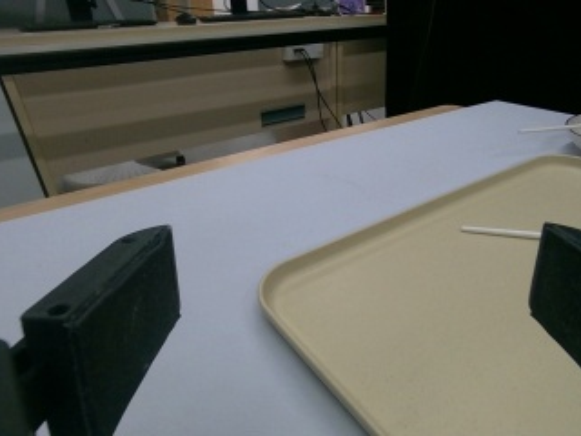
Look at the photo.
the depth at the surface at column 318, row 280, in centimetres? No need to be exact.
26 cm
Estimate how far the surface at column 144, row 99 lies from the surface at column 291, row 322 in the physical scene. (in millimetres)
1263 mm
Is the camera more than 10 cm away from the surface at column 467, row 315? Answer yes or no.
yes
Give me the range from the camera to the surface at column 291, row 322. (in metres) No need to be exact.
0.23 m
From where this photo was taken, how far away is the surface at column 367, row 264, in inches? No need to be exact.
11 in
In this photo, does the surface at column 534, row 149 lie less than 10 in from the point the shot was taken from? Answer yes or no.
no
